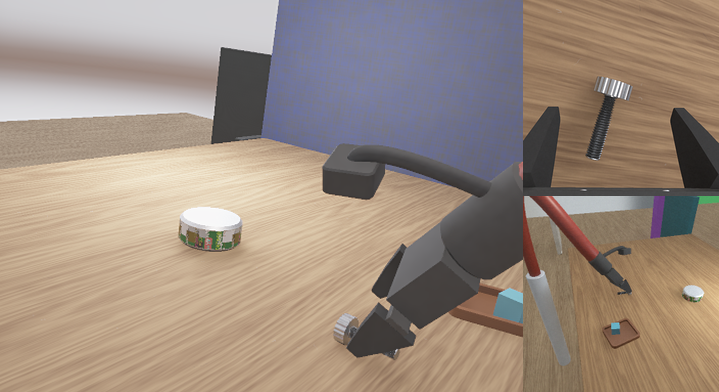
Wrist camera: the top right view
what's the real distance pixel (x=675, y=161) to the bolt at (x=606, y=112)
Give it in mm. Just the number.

94

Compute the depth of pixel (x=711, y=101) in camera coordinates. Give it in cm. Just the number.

21.9

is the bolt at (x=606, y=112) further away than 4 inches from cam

yes

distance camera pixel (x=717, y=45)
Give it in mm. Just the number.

216

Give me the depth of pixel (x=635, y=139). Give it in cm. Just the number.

19.1

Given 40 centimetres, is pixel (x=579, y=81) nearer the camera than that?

yes

